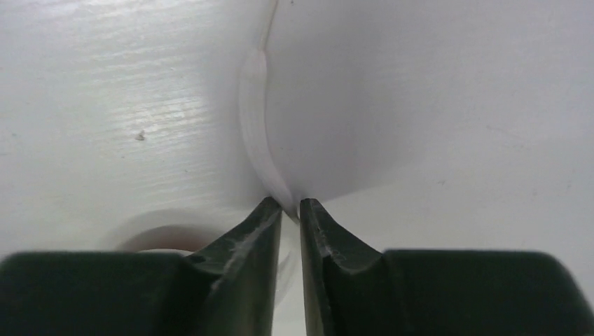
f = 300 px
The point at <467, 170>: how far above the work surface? 0.000 m
